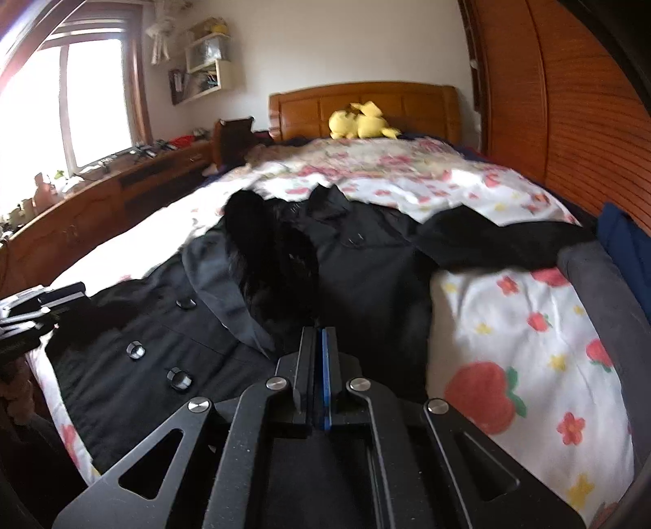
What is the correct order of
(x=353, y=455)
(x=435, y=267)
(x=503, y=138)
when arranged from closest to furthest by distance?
(x=353, y=455), (x=435, y=267), (x=503, y=138)

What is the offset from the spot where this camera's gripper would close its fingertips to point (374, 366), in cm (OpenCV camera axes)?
(4.4, 4.1, 6.2)

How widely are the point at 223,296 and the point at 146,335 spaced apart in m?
0.113

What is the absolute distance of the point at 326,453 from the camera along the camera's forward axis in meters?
0.130

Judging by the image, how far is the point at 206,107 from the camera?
1719 mm

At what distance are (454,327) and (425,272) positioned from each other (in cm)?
8.5

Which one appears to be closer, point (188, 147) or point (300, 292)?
point (300, 292)

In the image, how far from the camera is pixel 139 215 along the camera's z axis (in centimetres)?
111.5

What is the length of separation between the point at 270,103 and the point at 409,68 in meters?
1.098

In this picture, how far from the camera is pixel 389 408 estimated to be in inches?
2.59

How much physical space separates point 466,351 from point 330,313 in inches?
5.65

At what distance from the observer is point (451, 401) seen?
6.38 inches

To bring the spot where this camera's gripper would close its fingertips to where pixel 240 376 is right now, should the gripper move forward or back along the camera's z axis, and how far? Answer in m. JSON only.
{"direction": "forward", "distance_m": 0.064}

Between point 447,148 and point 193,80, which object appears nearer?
point 447,148

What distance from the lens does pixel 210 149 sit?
1567 mm

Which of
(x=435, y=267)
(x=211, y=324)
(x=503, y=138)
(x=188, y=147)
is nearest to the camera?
(x=211, y=324)

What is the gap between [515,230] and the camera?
0.993 ft

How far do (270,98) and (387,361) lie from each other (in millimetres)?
2039

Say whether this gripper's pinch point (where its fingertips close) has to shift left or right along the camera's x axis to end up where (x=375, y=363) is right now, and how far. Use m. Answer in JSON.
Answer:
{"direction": "right", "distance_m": 0.046}

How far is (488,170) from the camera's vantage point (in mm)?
599

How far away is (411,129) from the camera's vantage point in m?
1.445

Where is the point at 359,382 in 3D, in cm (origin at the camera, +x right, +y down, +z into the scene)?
(1.4, 3.9, 8.0)

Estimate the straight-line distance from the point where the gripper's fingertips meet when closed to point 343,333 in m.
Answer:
0.102

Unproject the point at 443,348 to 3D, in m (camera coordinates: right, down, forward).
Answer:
(0.120, 0.074, 0.212)

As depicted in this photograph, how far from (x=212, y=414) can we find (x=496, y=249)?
0.373 meters

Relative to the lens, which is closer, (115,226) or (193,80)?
(115,226)

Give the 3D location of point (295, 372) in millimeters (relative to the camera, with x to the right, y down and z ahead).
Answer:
(-9, 39, 90)
